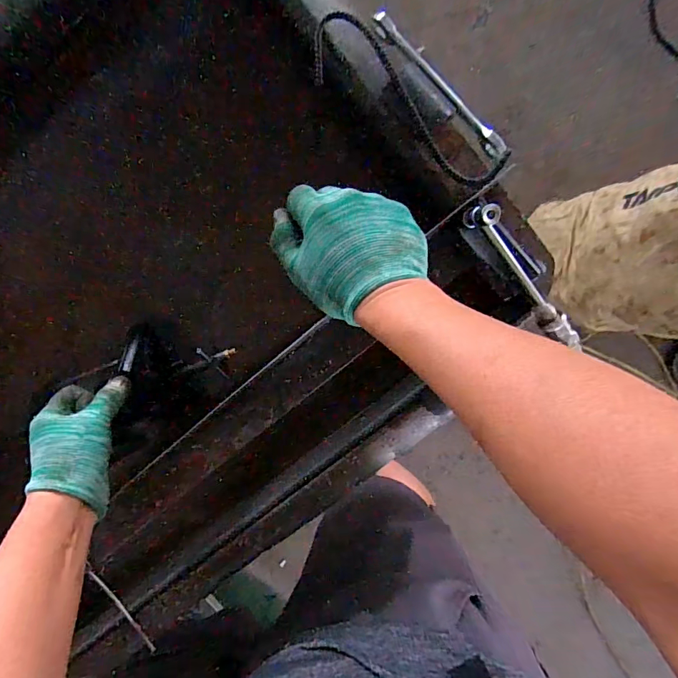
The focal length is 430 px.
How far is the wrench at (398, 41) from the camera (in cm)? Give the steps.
Edges: (373, 15), (506, 159)
Actual size parallel to the image plane: about 17.8 cm
Size in the image = sqrt((506 - 373)^2 + (159 - 15)^2) = 196 px
Distance = focal length * actual size / size in the image = 430 * 17.8 / 196 = 39.1 cm
